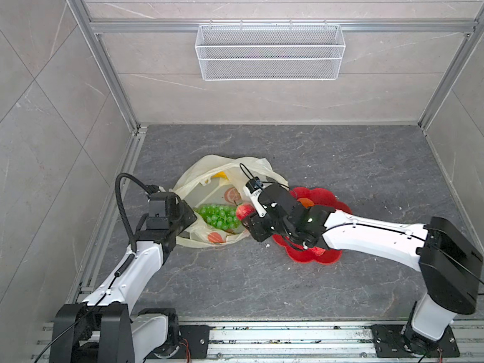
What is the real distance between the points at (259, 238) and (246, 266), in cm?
19.2
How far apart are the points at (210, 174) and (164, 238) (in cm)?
28.8
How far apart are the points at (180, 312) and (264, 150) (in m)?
0.590
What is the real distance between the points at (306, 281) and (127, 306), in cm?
53.7
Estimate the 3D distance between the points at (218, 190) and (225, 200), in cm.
4.6
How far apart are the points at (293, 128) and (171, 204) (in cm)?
64.8
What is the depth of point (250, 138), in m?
1.189
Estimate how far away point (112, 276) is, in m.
0.505
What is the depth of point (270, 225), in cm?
71.2
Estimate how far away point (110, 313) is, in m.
0.419
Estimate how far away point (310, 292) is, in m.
0.829
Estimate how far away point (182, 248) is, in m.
0.906
